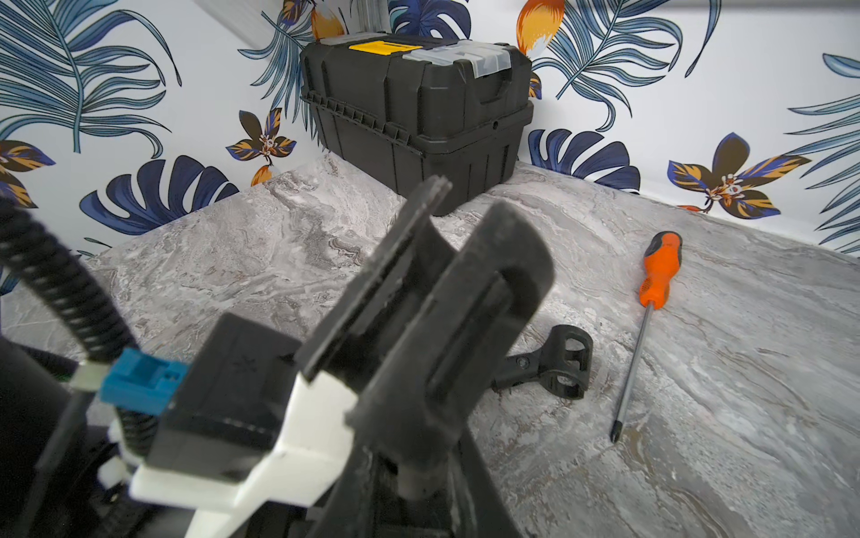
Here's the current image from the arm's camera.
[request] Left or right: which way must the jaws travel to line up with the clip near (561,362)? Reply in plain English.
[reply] Right.
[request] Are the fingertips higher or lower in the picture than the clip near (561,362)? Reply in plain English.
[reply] The fingertips are lower in the picture.
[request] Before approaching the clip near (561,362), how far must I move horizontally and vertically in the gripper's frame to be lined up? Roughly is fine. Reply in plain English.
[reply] The gripper should go 12cm to the right and 9cm down.
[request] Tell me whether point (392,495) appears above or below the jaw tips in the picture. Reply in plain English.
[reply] Point (392,495) appears below the jaw tips in the picture.
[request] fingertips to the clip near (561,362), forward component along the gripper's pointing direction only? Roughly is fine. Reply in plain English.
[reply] Still 12cm.
